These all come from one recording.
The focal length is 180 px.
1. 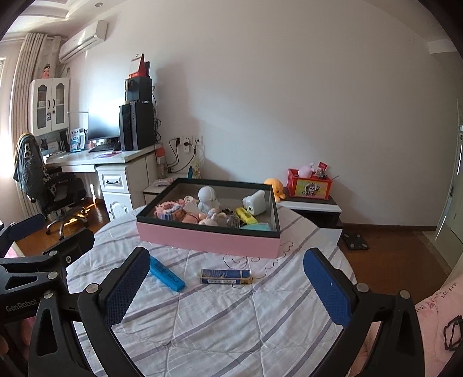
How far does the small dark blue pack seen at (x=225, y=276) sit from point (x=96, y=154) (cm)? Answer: 157.9 cm
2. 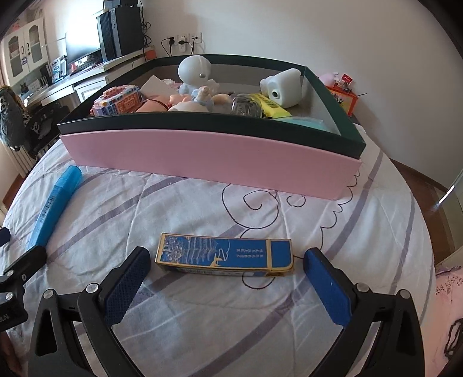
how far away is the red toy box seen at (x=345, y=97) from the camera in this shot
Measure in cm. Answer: 89.6 cm
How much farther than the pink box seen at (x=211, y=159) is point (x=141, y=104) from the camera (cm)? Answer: 2.4 cm
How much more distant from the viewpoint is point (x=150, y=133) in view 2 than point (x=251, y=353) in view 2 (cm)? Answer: 4.8 cm
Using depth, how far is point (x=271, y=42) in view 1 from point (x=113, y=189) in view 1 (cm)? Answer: 169.1 cm
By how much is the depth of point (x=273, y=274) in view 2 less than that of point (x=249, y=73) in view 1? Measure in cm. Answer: 116.7 cm
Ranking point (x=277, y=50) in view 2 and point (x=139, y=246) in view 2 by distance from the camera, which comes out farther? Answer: point (x=277, y=50) in view 2
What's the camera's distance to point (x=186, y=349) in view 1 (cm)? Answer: 15.0 cm
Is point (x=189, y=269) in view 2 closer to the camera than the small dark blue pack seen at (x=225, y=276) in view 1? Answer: yes
